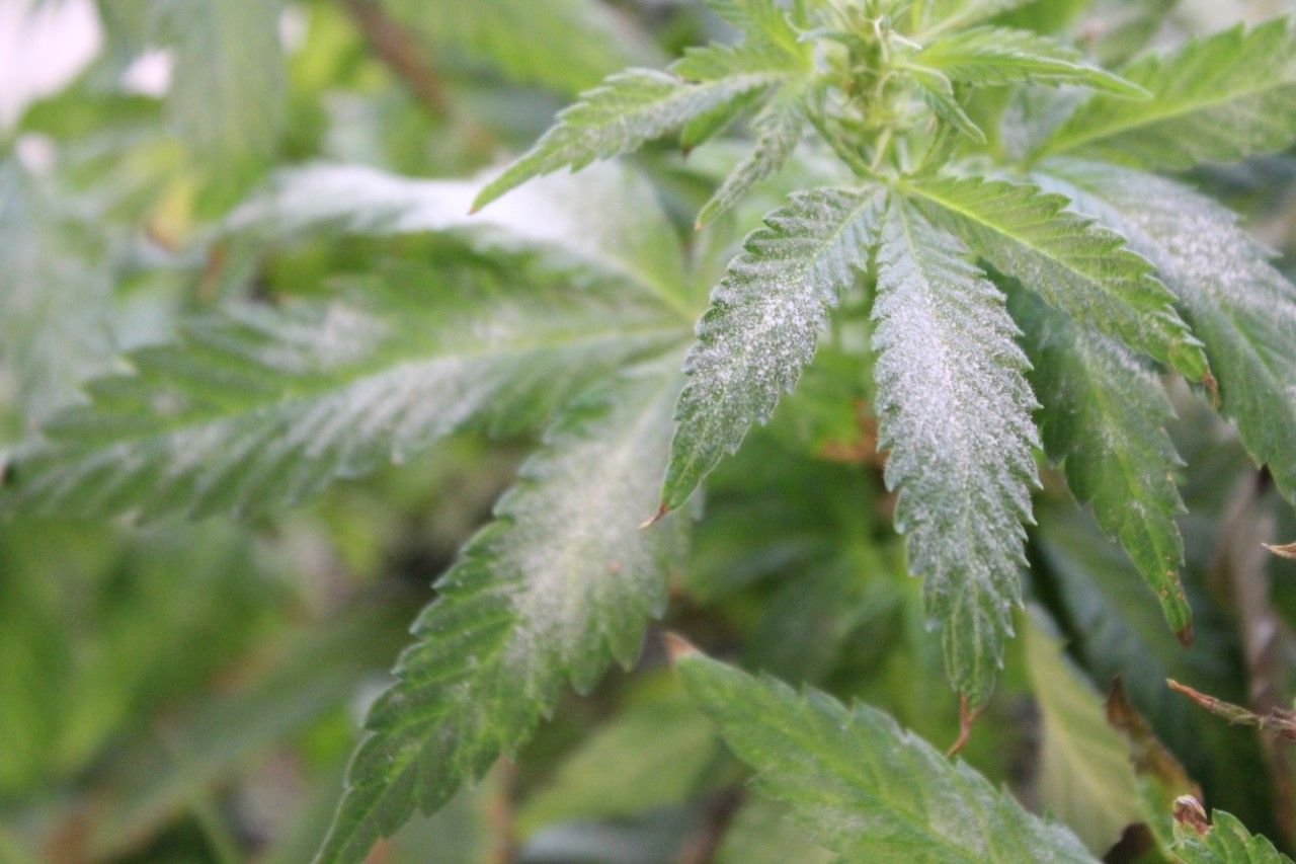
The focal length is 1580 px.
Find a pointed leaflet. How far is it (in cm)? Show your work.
Location: (956, 438)
Edge pixels: (908, 204), (986, 694)
Apparent size = √((986 − 908)² + (694 − 204)²) = 496 px
True size ≈ 6.1 cm
Depth = focal length × true size / apparent size = 1580 × 6.1 / 496 = 19.4 cm
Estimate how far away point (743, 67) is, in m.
0.219
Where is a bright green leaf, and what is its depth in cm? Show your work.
Location: (865, 776)
Edge pixels: (685, 687), (1090, 858)
Apparent size = √((1090 − 685)² + (858 − 687)²) = 440 px
True size ≈ 5.9 cm
Depth = focal length × true size / apparent size = 1580 × 5.9 / 440 = 21.2 cm
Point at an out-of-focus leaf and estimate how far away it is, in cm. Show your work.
Location: (1078, 747)
Edge pixels: (1032, 609), (1110, 847)
Apparent size = √((1110 − 1032)² + (847 − 609)²) = 250 px
True size ≈ 4.0 cm
Depth = focal length × true size / apparent size = 1580 × 4.0 / 250 = 25.3 cm
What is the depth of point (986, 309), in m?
0.200
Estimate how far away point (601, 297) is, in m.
0.264
